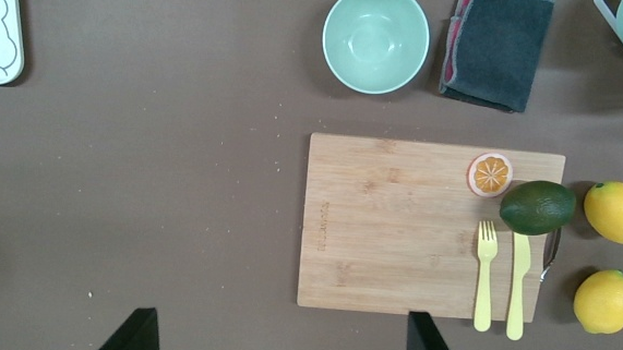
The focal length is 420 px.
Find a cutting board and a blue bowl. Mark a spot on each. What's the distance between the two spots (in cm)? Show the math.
Cutting board: at (393, 212), depth ≈ 55.1 cm
Blue bowl: at (375, 37), depth ≈ 51.2 cm
Offset across the image ≈ 21.8 cm
Depth offset = 55.1 − 51.2 = 3.9 cm
Straight-line distance = √(offset across the image² + depth offset²) = √(21.8² + 3.9²) = 22.1 cm
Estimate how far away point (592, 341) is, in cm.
60.2
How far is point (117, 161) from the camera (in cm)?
55.7
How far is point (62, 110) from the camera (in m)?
0.545
